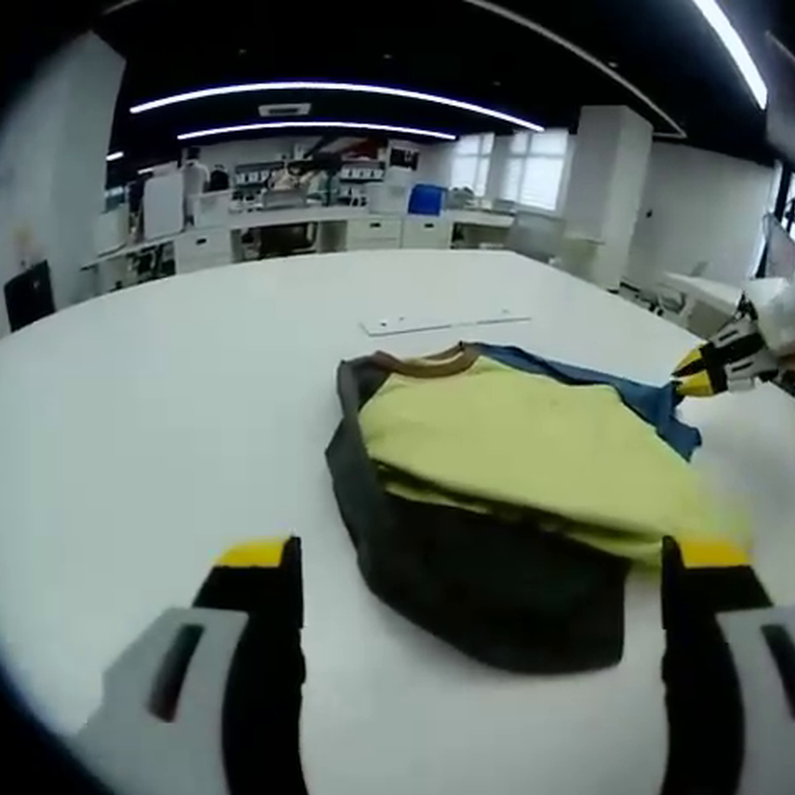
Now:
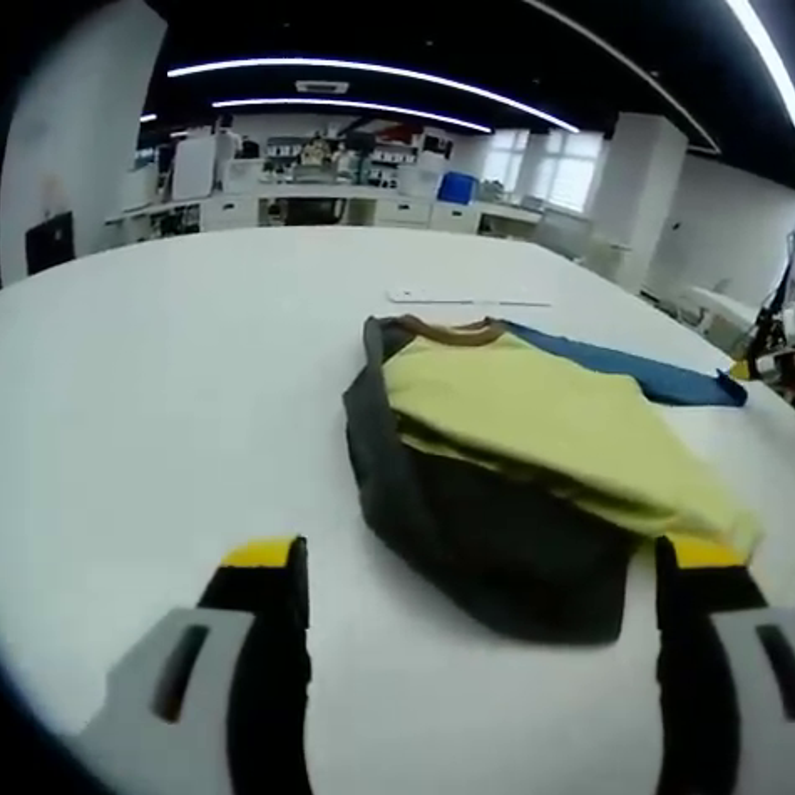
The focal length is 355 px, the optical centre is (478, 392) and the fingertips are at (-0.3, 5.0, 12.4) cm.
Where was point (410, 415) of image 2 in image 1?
[393, 464]
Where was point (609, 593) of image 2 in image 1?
[608, 617]
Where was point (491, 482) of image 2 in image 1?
[481, 524]
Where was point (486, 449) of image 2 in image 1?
[472, 493]
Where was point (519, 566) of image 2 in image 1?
[515, 607]
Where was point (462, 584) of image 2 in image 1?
[460, 627]
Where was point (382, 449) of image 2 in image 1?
[369, 504]
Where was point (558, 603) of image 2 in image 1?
[556, 636]
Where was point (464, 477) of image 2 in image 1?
[454, 522]
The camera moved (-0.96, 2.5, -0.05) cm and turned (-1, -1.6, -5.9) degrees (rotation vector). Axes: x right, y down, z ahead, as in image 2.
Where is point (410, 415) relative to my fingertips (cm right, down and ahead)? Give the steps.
Match in image 1: (393, 464)
Lens distortion: small
With the camera's turn undone = (393, 464) rotated by (1, 1.6, 5.9) degrees = (397, 449)
Parallax in y = 449 - 415 = 34 px
Pixels from centre = 449 - 392 = 57 px
Depth = (focal length * move down - pixels from centre * move ahead) / parallax = (355 * 2.5 - 57 * (-0.05)) / 34 = (887.5 - (-2.85)) / 34 = 890.35 / 34 = 26.2 cm
Right of the camera = (x - centre x) * depth / focal length = (410 - 478) * 26.2 / 355 = -5.0 cm
Down from the camera = (y - centre y) * depth / focal length = (415 - 392) * 26.2 / 355 = 1.7 cm
Offset = (right, down, depth) - fingertips = (-5.0, 1.7, 26.2) - (-0.3, 5.0, 12.4) = (-4.7, -3.3, 13.8) cm
If I closed now, would that point be between the fingertips? no
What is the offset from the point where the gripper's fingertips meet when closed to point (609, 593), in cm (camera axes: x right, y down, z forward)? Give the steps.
Match in image 1: (608, 617)
Lens distortion: too large to triangulate
Estimated depth: about 17.2 cm
Right of the camera: about 7.6 cm
Down from the camera: about 11.7 cm
Offset = (right, down, depth) - fingertips = (7.6, 11.7, 17.2) - (-0.3, 5.0, 12.4) = (7.9, 6.7, 4.8) cm
If I closed now, would that point be between the fingertips? no
